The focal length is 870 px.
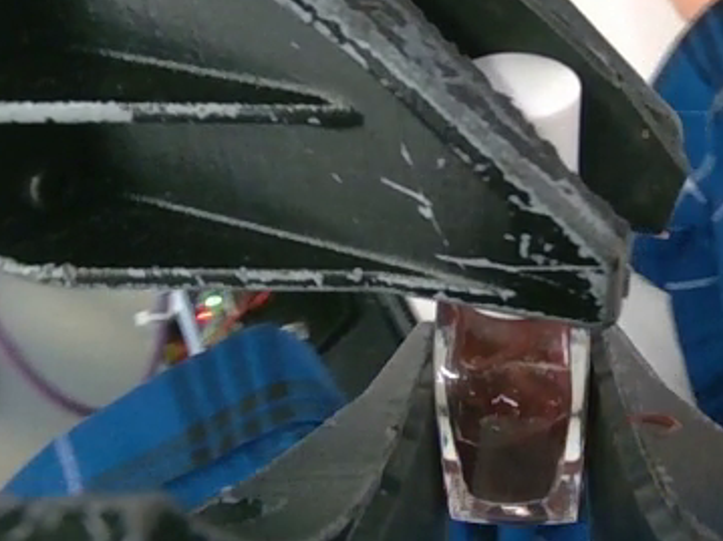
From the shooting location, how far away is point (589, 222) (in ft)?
0.29

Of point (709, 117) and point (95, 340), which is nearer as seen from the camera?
point (709, 117)

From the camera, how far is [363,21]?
0.275 ft

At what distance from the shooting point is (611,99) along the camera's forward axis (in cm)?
10.0

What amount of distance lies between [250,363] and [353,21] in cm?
20.9

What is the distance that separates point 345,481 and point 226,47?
0.05 meters

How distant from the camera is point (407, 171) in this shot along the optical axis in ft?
0.31

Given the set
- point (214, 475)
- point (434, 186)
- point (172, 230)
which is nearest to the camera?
point (434, 186)

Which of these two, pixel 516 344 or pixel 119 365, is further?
pixel 119 365

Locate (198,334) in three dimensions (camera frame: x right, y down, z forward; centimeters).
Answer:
(-9.1, 3.7, 53.8)

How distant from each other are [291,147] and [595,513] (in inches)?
2.55

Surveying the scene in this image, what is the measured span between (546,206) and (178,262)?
1.86 inches

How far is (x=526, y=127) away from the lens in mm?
88

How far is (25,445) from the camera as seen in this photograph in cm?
64.6

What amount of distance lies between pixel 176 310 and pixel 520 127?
0.49 metres

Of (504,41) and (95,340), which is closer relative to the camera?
(504,41)

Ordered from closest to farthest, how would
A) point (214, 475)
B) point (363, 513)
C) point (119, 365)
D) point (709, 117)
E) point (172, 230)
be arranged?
point (363, 513) → point (172, 230) → point (214, 475) → point (709, 117) → point (119, 365)

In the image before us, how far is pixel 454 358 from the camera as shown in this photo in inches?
4.35

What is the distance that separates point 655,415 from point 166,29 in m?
0.07

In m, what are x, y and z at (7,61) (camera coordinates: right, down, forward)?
(-0.040, -0.024, 0.108)

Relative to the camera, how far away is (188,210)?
114mm

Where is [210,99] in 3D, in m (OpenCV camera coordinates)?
(-0.015, -0.018, 0.096)

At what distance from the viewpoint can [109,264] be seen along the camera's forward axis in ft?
0.37
